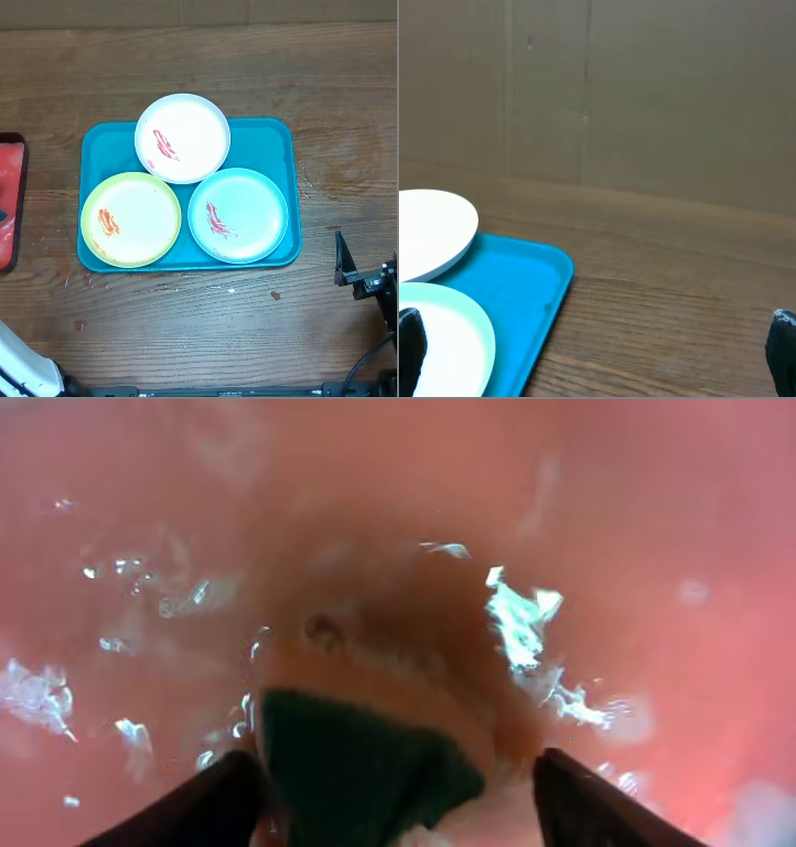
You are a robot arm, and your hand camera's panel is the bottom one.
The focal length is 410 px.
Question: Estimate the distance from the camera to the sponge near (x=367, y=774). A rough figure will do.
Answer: 3 inches

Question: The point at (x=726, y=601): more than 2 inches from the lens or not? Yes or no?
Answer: Yes

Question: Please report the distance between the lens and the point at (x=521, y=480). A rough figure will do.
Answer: 3 inches

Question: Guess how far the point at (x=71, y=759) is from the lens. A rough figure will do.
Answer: 3 inches

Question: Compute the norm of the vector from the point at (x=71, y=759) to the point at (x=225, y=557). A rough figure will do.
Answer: 2 inches

